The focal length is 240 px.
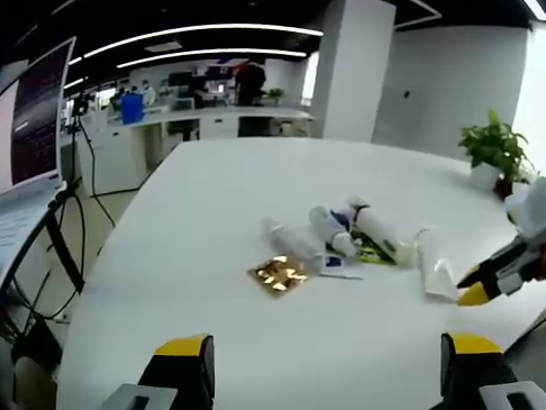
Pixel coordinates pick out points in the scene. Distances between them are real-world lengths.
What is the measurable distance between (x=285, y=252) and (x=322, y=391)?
0.683 feet

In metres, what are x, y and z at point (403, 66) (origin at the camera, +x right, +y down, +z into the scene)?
(1.769, -2.145, 2.709)

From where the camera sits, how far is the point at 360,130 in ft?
9.532

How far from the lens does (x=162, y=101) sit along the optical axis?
4161 millimetres

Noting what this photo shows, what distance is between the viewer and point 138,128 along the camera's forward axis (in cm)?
232.7

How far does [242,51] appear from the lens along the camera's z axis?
4.519 m

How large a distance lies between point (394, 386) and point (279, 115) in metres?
2.575

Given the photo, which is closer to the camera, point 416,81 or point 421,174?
point 421,174

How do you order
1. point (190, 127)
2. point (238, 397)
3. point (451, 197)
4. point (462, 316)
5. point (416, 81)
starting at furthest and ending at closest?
point (190, 127) → point (416, 81) → point (451, 197) → point (462, 316) → point (238, 397)

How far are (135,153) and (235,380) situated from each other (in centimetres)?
274.3

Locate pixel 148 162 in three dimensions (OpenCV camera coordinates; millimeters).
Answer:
(-1578, -568, 2676)

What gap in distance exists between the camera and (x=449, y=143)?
2.228 m

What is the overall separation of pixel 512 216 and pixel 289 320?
305 millimetres

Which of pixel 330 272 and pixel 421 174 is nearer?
pixel 330 272

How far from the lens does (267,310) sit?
0.860 feet

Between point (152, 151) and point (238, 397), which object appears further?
point (152, 151)

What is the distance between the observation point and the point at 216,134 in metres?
2.323

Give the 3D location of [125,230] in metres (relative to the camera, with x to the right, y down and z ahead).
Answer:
(-0.300, 0.039, 0.409)

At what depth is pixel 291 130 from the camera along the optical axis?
3.772 meters

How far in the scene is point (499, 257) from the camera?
0.211m

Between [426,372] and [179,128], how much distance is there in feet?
12.645

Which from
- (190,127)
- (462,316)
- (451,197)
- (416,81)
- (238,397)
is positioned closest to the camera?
(238,397)

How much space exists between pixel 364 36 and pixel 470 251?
2.900 m
